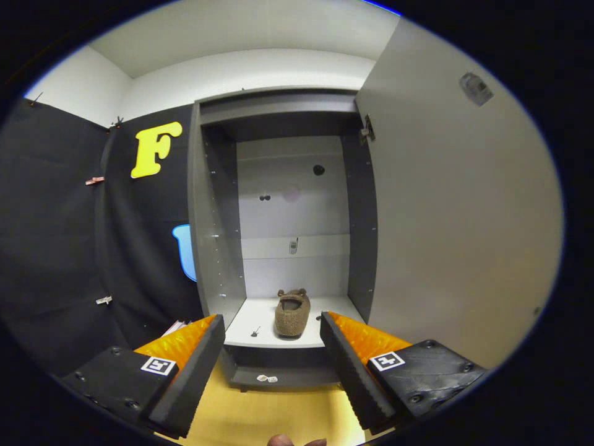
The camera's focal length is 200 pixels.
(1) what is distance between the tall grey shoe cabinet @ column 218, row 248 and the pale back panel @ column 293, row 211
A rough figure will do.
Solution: 28 cm.
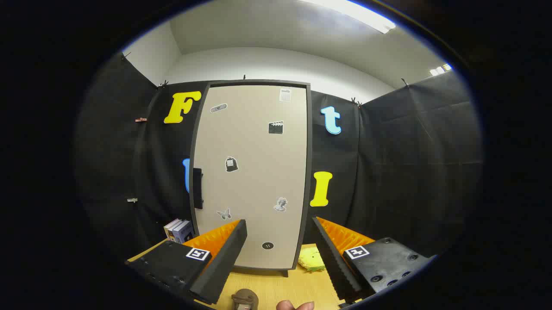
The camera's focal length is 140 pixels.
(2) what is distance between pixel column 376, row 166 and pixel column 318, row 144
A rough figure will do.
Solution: 44 cm.
